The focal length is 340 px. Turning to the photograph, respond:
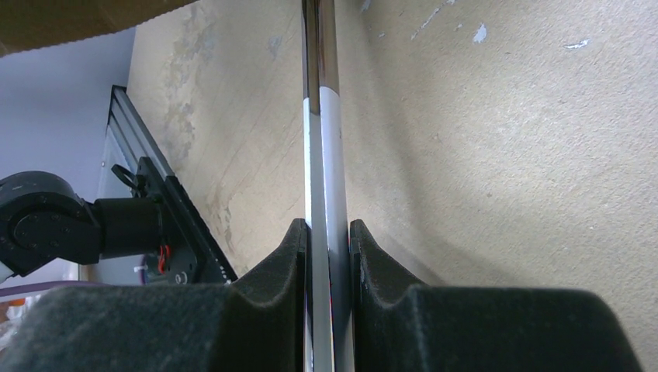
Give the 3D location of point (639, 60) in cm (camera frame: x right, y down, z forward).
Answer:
(9.8, -4.2, 10.6)

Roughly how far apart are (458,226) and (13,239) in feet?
1.11

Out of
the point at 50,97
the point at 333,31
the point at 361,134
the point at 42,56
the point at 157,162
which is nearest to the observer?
the point at 333,31

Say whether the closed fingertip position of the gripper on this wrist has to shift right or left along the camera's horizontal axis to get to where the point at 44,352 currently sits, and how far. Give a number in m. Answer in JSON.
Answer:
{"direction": "left", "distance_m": 0.026}

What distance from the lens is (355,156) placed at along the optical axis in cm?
19.0

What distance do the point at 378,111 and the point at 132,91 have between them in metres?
0.45

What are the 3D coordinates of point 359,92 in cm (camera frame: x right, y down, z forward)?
(1.4, -5.5, 18.7)

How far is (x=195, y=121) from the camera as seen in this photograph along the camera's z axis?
1.099ft

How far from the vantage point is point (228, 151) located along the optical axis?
11.44 inches

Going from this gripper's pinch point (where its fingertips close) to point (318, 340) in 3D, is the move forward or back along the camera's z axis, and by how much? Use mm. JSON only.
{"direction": "back", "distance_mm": 40}

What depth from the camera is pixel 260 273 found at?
8.7 centimetres

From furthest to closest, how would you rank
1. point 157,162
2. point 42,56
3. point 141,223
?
point 42,56
point 157,162
point 141,223

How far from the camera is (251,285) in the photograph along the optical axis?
7.7 centimetres

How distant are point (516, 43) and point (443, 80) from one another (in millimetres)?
32

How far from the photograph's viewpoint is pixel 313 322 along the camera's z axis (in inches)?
4.39

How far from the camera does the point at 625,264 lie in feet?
0.36

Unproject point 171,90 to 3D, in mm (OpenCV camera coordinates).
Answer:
(-185, -114, 377)

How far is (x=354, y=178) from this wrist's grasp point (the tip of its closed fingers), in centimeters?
4.8

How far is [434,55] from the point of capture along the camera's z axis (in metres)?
0.15

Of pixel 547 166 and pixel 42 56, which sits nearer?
pixel 547 166

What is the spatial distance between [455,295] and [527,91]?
12.3 centimetres

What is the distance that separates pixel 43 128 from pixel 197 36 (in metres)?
0.36

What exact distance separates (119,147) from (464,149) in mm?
535

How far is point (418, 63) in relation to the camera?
0.530 feet

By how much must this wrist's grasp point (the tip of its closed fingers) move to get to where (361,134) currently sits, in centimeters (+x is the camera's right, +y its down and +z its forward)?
(1.6, -4.7, 3.7)

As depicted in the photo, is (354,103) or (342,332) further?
(354,103)

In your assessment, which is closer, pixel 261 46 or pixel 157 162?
pixel 261 46
